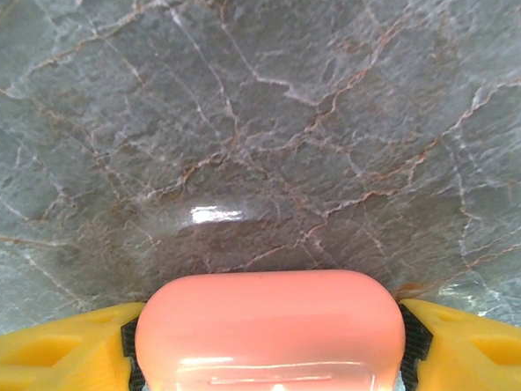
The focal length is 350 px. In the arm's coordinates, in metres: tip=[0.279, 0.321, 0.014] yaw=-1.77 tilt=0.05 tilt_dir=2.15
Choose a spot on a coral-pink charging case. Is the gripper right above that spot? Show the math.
Coral-pink charging case: at (270, 328)
Where the gripper would land: (273, 314)
Error right in the picture ~ 0.001 m
Error up in the picture ~ 0.017 m (measured in the arm's xy plane; from this camera angle, the point appears below the landing spot)
Picture right, in the arm's axes = (cos(yaw), sin(yaw)) = (cos(-1.77), sin(-1.77)) = (-0.198, -0.980)
Picture up, in the arm's axes = (-sin(yaw), cos(yaw)) = (0.980, -0.198)
Move = error right * picture right + error up * picture up = 0.001 * (-0.198, -0.980) + 0.017 * (0.980, -0.198) = (0.016, -0.004) m
New position = tip + move = (0.279, 0.321) + (0.016, -0.004) = (0.295, 0.317) m
Length of the move = sqrt(0.016**2 + (-0.004)**2) = 0.016 m
Lined up (within 0.02 m)? 0.016 < 0.02, so yes
